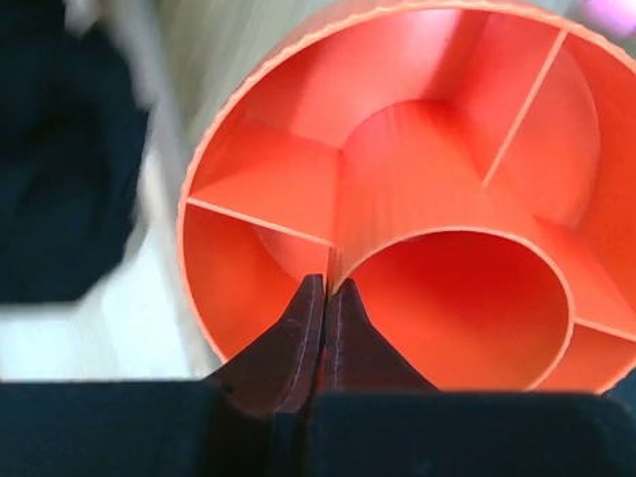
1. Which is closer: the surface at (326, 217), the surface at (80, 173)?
The surface at (326, 217), it seems.
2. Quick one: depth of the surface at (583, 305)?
6.0in from the camera.
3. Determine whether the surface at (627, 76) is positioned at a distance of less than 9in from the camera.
yes
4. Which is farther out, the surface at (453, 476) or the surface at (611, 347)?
The surface at (611, 347), by depth.
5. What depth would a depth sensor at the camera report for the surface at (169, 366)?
Its depth is about 18.7in.
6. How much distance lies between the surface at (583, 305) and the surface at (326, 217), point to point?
I get 3.1in.
